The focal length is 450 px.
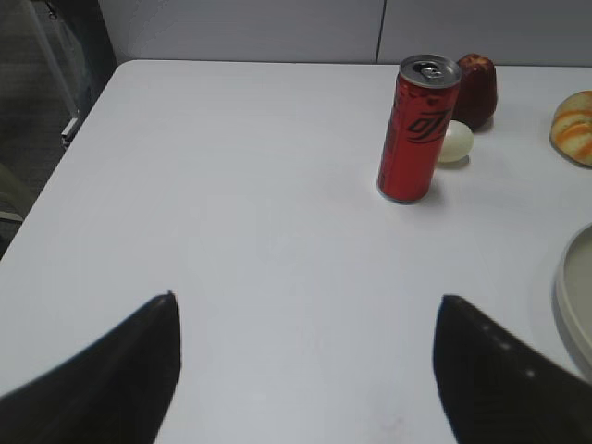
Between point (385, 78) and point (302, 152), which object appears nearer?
point (302, 152)

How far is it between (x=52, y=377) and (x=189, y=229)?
0.376m

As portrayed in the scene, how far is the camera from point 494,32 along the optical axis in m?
0.651

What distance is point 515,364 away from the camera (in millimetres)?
84

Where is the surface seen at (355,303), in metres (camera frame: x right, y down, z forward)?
(0.049, 0.082, 0.393)

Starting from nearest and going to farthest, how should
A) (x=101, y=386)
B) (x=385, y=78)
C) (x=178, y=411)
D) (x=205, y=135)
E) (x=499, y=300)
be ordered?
(x=101, y=386), (x=178, y=411), (x=499, y=300), (x=205, y=135), (x=385, y=78)

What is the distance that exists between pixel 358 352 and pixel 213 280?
141 mm

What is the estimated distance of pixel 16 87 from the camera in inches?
64.89

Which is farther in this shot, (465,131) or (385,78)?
(385,78)

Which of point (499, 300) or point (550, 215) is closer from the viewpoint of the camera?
point (499, 300)

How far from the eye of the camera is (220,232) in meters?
0.447

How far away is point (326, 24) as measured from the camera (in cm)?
64.8

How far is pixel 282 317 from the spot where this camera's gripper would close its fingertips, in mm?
268

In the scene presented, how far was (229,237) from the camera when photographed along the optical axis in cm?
44.3

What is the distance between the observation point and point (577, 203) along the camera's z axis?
48.7 centimetres

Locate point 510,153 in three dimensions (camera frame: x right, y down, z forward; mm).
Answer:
(252, -67, 546)

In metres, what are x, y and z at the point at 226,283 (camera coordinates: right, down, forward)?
(-0.065, 0.066, 0.405)

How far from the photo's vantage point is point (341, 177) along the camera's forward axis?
0.510 m

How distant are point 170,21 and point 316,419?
1.833 ft

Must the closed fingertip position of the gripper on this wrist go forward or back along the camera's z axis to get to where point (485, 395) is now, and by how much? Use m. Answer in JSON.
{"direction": "back", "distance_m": 0.028}

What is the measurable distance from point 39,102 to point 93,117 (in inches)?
47.75

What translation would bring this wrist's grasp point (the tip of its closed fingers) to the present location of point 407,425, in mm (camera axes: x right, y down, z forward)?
(74, 120, 202)

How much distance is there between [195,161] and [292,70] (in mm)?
236

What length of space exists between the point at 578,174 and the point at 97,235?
1.712 ft

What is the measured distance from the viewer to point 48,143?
1.421m

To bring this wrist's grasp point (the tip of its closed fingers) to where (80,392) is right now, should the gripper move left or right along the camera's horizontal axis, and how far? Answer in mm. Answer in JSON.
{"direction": "left", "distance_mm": 37}

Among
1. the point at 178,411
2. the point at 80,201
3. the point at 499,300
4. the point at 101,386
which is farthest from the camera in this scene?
the point at 80,201
